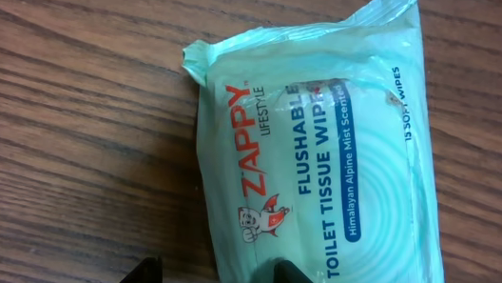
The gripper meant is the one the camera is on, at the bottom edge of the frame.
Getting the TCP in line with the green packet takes 27 millimetres right and 37 millimetres up.
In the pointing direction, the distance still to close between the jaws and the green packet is 9 millimetres.
